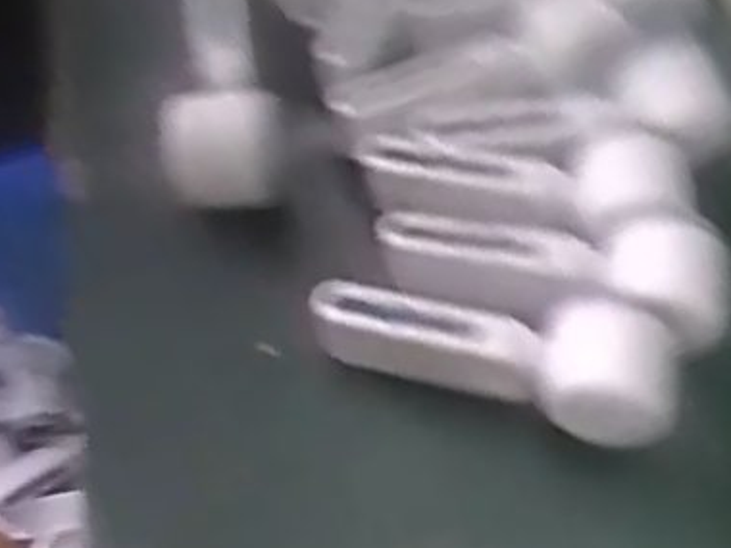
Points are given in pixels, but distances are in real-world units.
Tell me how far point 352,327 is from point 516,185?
0.378 feet

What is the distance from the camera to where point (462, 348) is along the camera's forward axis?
1.718 feet

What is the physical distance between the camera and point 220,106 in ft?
1.977

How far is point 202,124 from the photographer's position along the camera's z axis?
609 mm

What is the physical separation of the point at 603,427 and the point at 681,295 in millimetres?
80

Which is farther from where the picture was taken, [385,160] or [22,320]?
[22,320]

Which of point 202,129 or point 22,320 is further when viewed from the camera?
point 22,320

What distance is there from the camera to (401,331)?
21.04 inches

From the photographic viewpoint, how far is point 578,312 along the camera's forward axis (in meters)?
0.523

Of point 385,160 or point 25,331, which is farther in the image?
point 25,331

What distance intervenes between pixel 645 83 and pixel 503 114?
0.250 ft

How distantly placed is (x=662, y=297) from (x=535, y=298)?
6.2 centimetres

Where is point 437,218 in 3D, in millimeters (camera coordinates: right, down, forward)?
(36, -27, 563)

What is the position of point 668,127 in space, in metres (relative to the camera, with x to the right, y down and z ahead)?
(0.157, -0.076, 0.576)

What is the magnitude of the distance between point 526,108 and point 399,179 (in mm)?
79

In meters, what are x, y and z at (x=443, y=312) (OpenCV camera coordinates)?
(0.037, 0.018, 0.531)

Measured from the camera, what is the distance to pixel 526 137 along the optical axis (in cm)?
59.2

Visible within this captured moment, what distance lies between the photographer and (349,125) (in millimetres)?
608

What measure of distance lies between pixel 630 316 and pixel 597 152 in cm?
10.8

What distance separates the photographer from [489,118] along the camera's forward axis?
1.968 feet

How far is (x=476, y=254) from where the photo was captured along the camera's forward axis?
0.550m
